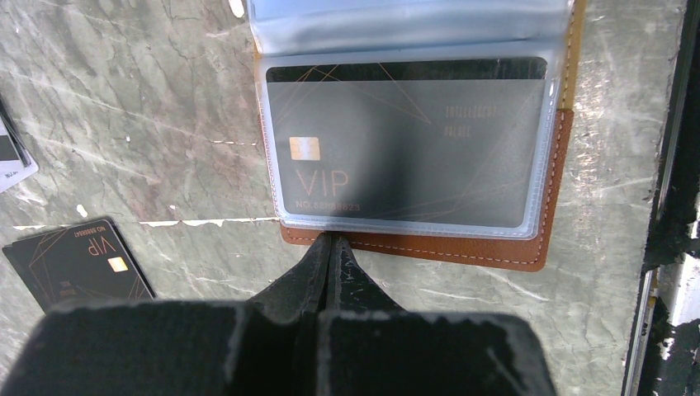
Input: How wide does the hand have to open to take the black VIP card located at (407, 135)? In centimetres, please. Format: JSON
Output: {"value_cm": 5.2}
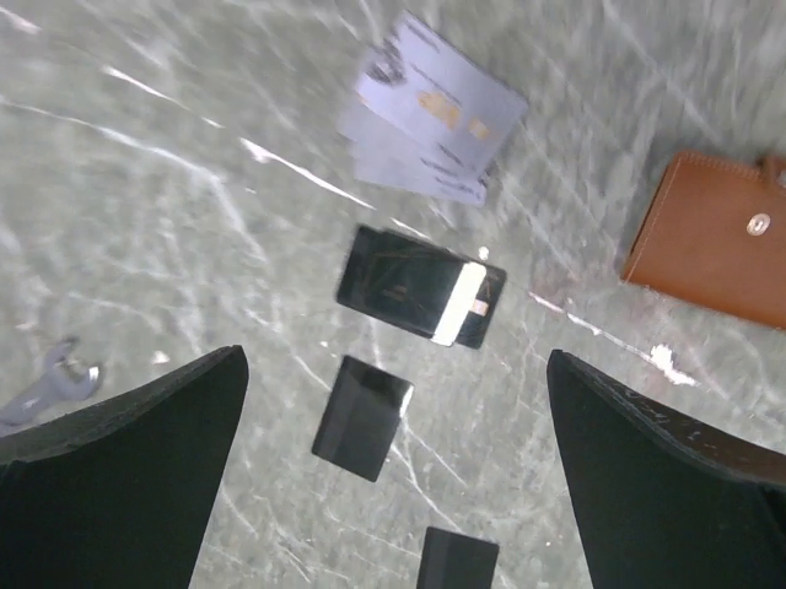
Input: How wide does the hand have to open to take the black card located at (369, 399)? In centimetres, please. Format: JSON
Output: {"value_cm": 5.2}
